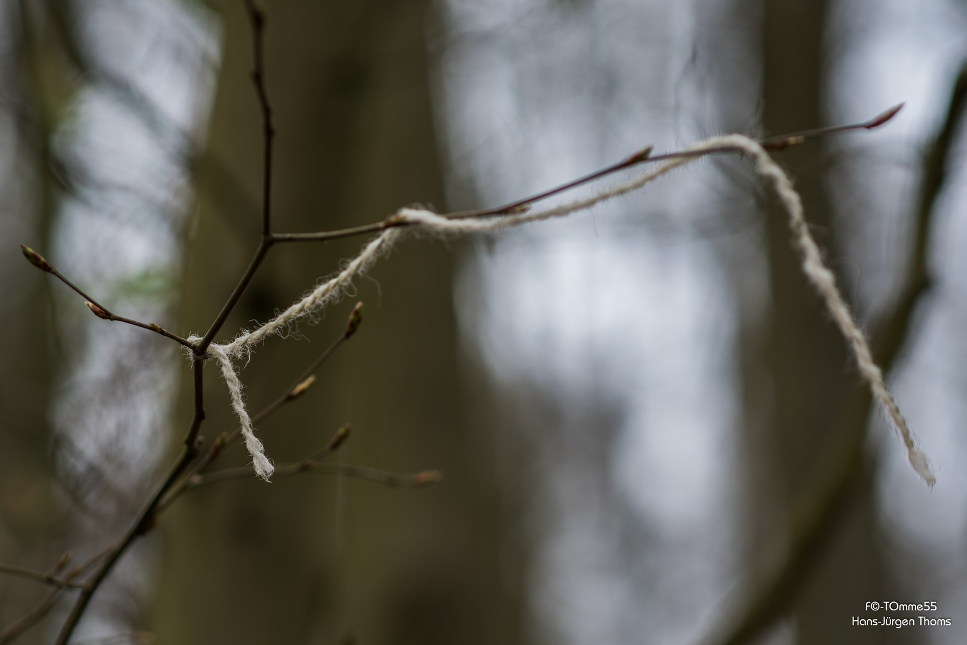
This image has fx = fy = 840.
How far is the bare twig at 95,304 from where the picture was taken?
0.210 meters
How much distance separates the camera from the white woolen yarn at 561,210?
0.196 meters
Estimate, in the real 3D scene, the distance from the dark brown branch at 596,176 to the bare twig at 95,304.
0.127 meters
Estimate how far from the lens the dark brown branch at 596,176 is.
0.185 meters
